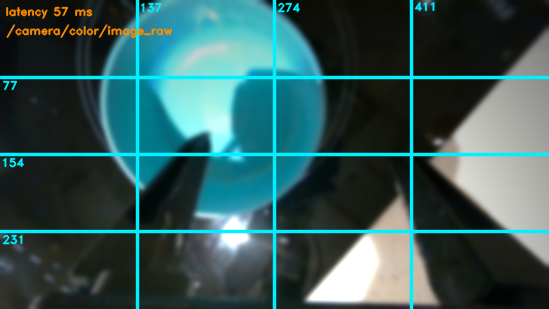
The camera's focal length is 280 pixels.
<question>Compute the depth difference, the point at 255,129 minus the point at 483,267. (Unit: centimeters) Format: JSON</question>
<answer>{"estimate_cm": 12.2}</answer>
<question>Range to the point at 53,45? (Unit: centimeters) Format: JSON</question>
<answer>{"estimate_cm": 18.6}</answer>
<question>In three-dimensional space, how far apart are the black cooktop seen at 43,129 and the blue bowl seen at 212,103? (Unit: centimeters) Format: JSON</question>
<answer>{"estimate_cm": 12.2}</answer>
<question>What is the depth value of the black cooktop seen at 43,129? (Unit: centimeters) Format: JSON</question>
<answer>{"estimate_cm": 19.2}</answer>
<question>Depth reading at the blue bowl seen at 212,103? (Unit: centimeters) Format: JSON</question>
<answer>{"estimate_cm": 18.4}</answer>
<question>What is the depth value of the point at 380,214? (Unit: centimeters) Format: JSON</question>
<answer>{"estimate_cm": 20.7}</answer>
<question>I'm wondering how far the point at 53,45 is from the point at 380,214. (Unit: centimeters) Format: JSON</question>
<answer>{"estimate_cm": 25.8}</answer>
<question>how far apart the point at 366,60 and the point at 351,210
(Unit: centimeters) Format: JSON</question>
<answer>{"estimate_cm": 10.8}</answer>
